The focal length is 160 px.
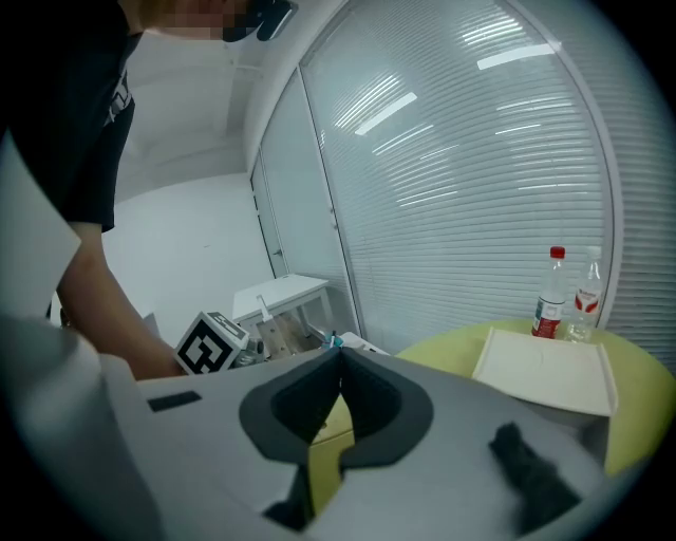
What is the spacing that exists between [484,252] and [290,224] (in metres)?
1.43

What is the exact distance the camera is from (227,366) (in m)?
0.13

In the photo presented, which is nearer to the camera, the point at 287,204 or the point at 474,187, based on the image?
the point at 474,187

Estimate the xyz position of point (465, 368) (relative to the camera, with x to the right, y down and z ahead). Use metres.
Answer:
(0.271, 0.210, 0.258)

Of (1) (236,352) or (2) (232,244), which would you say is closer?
(1) (236,352)

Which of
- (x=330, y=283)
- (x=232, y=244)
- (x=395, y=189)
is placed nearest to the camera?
(x=395, y=189)

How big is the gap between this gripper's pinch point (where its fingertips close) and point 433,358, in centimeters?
35.1

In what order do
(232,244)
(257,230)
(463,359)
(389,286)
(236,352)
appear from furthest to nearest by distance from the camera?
(257,230) > (232,244) > (389,286) > (463,359) > (236,352)

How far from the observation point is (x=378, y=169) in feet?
2.00

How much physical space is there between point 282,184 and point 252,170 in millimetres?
1346

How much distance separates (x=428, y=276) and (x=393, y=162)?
1.583ft

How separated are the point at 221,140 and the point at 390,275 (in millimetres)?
3593

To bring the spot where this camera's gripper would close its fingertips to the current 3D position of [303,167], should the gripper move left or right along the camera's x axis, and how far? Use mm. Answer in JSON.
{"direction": "left", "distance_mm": 247}

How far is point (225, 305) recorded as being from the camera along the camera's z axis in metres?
2.27

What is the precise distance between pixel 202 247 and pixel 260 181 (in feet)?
4.55

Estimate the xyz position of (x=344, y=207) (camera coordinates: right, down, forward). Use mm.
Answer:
(31, -349, 845)

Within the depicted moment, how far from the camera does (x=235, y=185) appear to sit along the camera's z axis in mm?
2254

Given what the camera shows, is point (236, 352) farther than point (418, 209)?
No

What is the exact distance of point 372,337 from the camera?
102.6cm

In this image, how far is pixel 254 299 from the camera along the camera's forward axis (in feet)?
3.38

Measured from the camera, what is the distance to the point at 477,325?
1.183 ft

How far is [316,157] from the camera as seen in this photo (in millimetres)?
870

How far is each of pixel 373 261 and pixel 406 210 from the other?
0.31 meters

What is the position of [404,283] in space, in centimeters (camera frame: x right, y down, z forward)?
(29.8, 6.0, 70.3)

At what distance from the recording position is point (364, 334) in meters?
1.07

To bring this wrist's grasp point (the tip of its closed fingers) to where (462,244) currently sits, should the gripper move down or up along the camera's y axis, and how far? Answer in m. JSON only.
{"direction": "up", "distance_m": 0.142}

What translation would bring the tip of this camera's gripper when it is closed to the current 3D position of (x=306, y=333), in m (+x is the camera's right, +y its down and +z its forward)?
(-0.426, 0.782, 1.913)
